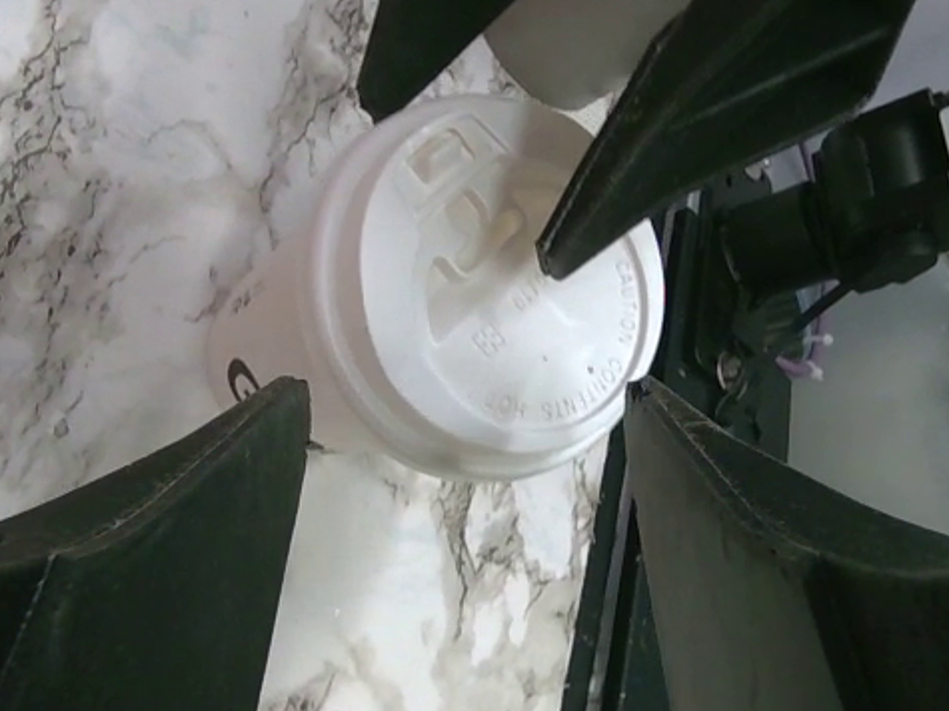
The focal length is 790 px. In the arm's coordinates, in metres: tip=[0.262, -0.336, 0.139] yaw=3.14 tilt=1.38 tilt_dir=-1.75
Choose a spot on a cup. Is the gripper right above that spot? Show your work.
Cup: at (448, 360)
Going straight down, the gripper lands at: (429, 409)
Error right in the picture ≈ 0.002 m
Error up in the picture ≈ 0.010 m
Picture right, in the arm's axes = (cos(yaw), sin(yaw)) = (cos(3.14), sin(3.14)) = (-1.000, 0.002)
Picture up, in the arm's axes = (-sin(yaw), cos(yaw)) = (-0.002, -1.000)
Move = error right * picture right + error up * picture up = 0.002 * (-1.000, 0.002) + 0.010 * (-0.002, -1.000) = (-0.002, -0.010) m
New position = tip + move = (0.262, -0.336) + (-0.002, -0.010) = (0.260, -0.346) m
Length of the move = sqrt((-0.002)^2 + (-0.010)^2) = 0.010 m
Lined up (within 0.02 m)? 0.010 < 0.02, so yes
